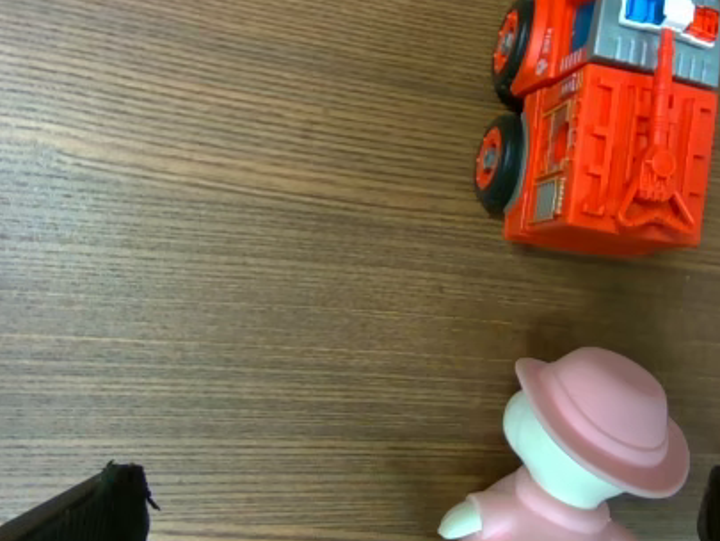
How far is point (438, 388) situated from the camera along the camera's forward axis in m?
0.22

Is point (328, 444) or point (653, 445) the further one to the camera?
point (328, 444)

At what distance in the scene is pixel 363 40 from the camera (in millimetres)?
219

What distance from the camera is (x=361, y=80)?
219mm

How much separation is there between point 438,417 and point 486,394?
0.83 inches

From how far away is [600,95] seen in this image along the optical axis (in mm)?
158

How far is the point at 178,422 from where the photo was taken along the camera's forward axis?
211 mm

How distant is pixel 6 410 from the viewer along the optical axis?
0.21 metres

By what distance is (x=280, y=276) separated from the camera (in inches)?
8.47

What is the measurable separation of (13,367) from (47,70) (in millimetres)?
101

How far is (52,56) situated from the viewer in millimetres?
209

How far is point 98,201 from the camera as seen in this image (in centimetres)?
21.0

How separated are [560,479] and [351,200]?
0.12 meters

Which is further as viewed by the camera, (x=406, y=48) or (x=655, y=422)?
(x=406, y=48)

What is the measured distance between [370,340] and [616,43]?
128 mm

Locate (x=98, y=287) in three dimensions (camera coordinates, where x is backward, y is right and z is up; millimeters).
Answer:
(-209, -89, -6)

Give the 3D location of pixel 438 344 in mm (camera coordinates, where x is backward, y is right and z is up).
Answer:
(-220, 31, -29)

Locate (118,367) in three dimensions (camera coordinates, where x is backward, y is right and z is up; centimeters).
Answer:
(-21.0, -8.3, -3.4)

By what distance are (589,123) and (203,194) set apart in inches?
5.21

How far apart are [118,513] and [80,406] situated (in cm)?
13.2

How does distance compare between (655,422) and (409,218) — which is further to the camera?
(409,218)
